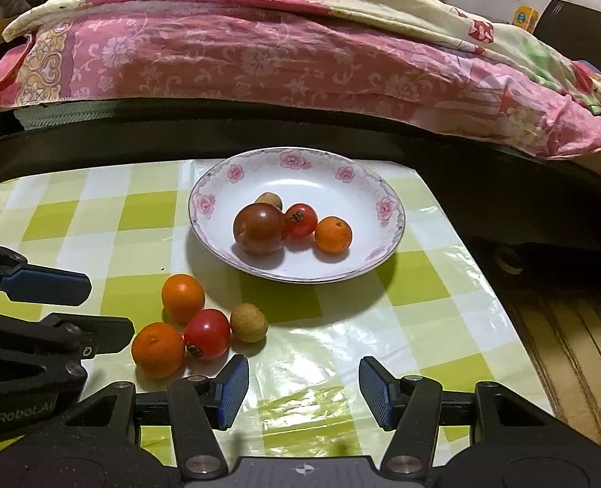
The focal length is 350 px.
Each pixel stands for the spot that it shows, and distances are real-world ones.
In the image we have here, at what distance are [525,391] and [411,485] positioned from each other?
0.23m

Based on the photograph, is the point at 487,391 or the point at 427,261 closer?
the point at 487,391

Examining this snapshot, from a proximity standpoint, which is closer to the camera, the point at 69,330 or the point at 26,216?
the point at 69,330

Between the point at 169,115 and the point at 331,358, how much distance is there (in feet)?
1.02

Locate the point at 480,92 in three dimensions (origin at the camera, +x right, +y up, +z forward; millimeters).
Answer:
(224, 199, 364)

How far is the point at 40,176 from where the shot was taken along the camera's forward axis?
1.084 ft

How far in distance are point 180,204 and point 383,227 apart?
19.3 centimetres

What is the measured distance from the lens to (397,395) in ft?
0.31

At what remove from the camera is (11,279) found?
11.3 cm

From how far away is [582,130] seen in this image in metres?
0.39

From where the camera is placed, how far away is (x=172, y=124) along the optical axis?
35.2cm

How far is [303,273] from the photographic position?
10.37 inches

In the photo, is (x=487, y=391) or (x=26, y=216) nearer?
(x=487, y=391)

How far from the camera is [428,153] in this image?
406mm

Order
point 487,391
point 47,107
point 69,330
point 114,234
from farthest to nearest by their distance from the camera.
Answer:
point 47,107 → point 114,234 → point 69,330 → point 487,391

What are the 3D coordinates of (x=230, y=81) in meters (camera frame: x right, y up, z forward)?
(-0.077, 0.180, 0.342)

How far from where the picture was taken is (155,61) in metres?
0.31

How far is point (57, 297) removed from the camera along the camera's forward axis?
142 millimetres

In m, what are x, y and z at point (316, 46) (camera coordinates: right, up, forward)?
(0.017, 0.218, 0.333)

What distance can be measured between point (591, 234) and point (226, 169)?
722 mm

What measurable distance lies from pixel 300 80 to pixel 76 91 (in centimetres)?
26.6

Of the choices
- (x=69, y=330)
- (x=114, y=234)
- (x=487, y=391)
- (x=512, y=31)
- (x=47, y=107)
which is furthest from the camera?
(x=512, y=31)

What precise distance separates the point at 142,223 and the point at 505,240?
1.794ft
